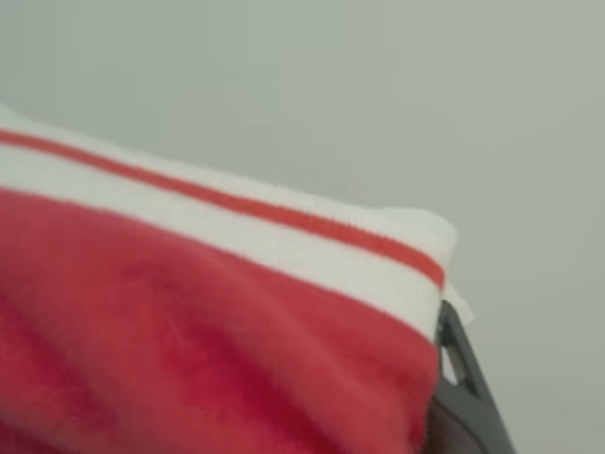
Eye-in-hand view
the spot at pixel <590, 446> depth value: 44 centimetres
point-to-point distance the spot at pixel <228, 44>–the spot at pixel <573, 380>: 38 centimetres
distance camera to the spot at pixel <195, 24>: 39 centimetres
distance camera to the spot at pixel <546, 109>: 38 centimetres
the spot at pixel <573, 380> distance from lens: 42 centimetres
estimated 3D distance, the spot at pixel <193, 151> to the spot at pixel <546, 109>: 26 centimetres
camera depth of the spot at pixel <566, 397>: 43 centimetres
